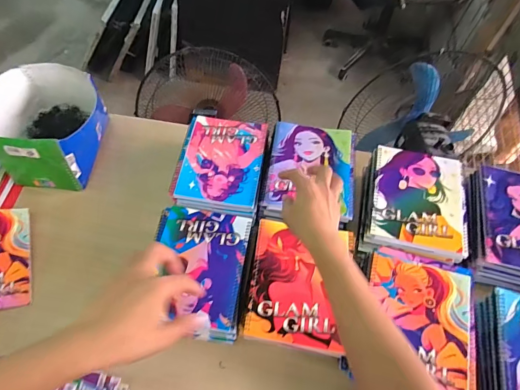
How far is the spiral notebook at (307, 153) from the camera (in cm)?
65.7
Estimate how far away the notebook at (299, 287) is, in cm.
53.1
